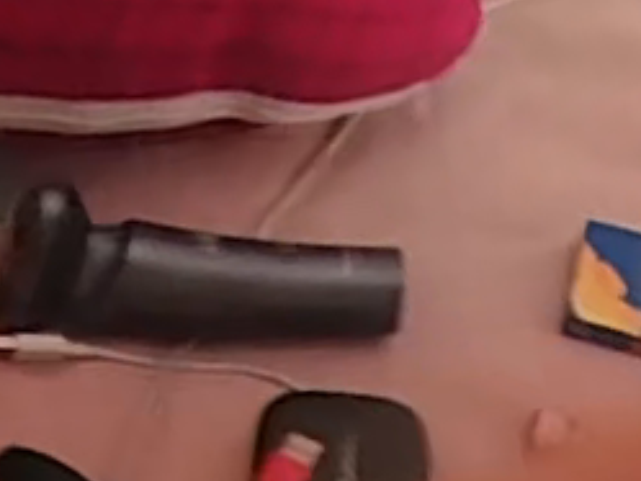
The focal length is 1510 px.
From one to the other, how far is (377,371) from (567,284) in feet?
0.317

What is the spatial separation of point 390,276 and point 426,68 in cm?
10.1

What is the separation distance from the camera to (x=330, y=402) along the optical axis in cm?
55.9

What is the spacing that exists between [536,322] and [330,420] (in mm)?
116

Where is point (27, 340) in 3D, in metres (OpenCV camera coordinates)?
(-0.113, 0.038, 0.576)

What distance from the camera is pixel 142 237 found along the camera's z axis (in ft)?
1.934

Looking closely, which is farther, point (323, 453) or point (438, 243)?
point (438, 243)

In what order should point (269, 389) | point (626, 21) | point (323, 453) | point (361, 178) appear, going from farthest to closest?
1. point (626, 21)
2. point (361, 178)
3. point (269, 389)
4. point (323, 453)

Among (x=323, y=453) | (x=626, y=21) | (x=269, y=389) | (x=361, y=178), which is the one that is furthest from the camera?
(x=626, y=21)

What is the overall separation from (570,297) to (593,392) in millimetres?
46

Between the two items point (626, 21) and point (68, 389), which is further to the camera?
point (626, 21)

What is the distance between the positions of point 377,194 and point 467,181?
0.043m

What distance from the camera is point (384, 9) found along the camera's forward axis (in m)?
0.626

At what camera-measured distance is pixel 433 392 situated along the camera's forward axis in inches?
22.92

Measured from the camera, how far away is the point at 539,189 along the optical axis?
67.6 cm

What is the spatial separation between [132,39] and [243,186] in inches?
4.51

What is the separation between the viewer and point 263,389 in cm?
59.2

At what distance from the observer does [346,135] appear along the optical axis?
0.658m

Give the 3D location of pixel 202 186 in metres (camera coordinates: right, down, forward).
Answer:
(-0.052, -0.024, 0.660)

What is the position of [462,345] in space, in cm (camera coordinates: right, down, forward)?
(5.6, 4.2, 60.6)

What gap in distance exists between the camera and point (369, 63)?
24.66 inches

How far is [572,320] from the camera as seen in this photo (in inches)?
24.29
